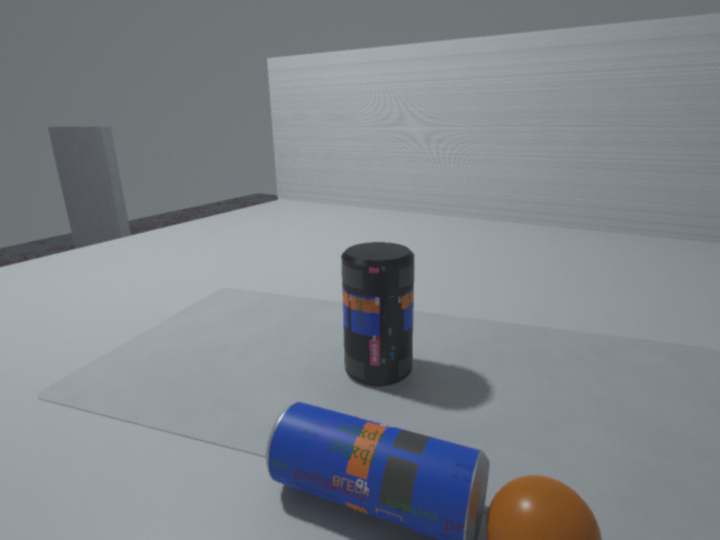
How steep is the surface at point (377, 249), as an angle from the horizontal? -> 0°
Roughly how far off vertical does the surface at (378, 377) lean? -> 0°
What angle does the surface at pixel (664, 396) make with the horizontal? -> 0°
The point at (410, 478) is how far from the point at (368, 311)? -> 16.3 cm
